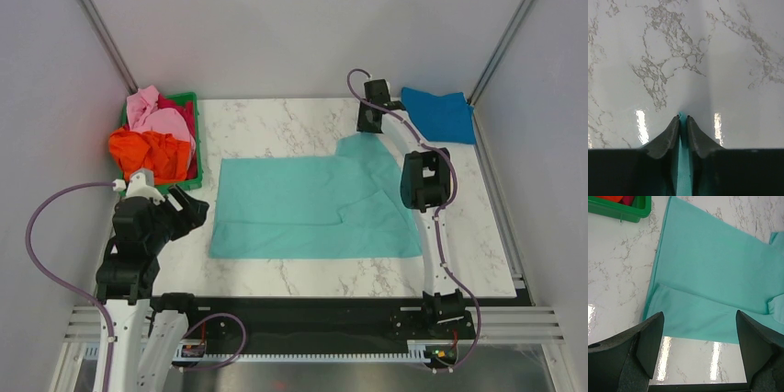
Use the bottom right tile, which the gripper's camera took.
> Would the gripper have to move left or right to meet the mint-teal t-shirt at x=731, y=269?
right
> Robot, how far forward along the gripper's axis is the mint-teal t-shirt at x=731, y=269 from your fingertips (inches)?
10.6 inches
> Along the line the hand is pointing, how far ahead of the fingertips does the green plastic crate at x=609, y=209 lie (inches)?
9.0 inches
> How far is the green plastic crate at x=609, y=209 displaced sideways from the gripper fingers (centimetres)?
left: 16.9 centimetres
